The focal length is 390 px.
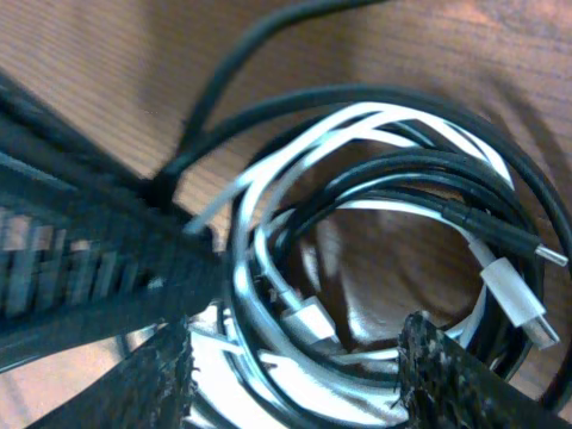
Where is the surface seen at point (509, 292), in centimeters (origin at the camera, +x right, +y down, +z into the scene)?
(5.9, 2.0, 10.1)

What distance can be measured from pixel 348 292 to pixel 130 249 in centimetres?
8.5

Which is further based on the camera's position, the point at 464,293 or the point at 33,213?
the point at 464,293

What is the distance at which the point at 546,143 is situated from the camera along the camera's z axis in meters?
0.118

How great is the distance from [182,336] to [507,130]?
114 millimetres

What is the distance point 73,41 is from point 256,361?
19.2cm

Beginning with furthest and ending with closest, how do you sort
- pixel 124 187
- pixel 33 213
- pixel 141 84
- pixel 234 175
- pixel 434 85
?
pixel 141 84, pixel 234 175, pixel 434 85, pixel 124 187, pixel 33 213

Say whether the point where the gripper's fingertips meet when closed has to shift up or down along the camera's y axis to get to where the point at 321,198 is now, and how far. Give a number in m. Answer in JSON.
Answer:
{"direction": "up", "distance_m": 0.040}

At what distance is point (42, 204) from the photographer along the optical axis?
0.206 ft

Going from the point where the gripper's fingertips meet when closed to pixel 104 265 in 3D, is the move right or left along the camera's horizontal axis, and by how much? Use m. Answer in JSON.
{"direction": "left", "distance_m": 0.036}

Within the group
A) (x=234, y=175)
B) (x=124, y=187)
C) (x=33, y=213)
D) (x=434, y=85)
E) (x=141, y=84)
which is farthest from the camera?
(x=141, y=84)

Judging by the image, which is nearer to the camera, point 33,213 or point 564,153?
point 33,213

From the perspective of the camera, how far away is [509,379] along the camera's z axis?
4.37 inches

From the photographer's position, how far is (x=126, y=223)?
73mm

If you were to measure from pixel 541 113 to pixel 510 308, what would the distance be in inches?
2.45

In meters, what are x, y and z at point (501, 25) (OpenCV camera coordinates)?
(0.070, -0.062, 0.125)

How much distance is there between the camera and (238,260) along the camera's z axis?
12.7 cm

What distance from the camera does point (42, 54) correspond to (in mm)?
215

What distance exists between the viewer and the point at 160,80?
0.591 ft

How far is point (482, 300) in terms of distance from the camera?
114 millimetres

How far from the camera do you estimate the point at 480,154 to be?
0.112 metres

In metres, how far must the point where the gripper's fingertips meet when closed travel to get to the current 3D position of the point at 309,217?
0.051

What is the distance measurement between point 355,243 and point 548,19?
94 millimetres

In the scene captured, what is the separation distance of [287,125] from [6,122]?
0.330ft

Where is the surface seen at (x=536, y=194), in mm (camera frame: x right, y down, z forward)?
(74, -6, 112)

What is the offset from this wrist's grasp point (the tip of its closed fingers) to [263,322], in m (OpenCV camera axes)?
(-0.007, 0.001, 0.034)
